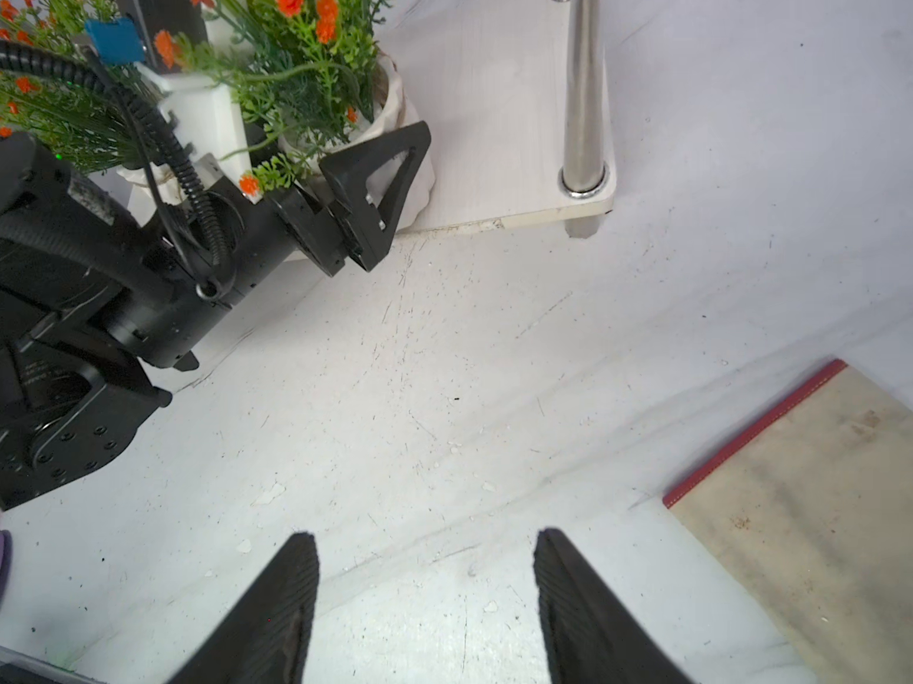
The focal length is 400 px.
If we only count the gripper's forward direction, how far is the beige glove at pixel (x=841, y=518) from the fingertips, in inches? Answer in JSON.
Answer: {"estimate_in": 4}
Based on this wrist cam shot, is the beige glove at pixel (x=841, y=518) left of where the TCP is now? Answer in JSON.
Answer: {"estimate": false}
